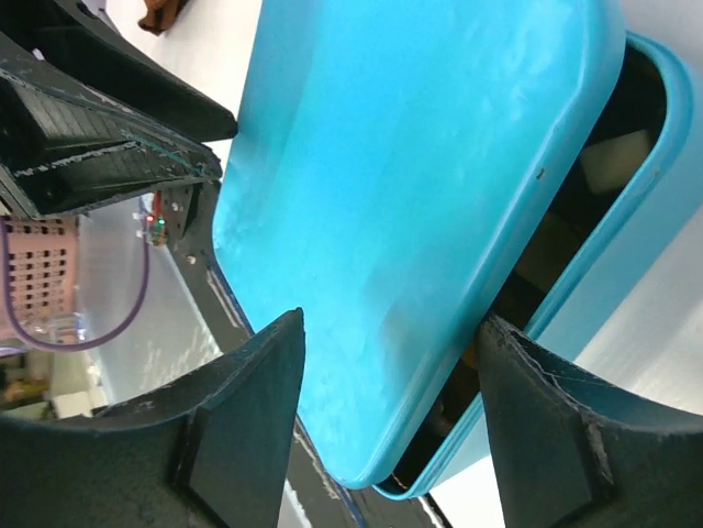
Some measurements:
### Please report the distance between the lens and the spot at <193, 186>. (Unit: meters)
0.447 meters

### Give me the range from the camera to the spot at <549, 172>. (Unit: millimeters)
111 millimeters

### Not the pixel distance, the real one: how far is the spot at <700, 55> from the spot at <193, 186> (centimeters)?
39.7 centimeters

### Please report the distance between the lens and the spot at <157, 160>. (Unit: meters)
0.216 meters

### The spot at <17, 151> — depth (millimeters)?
207 millimeters

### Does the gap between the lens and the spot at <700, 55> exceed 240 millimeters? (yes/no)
no

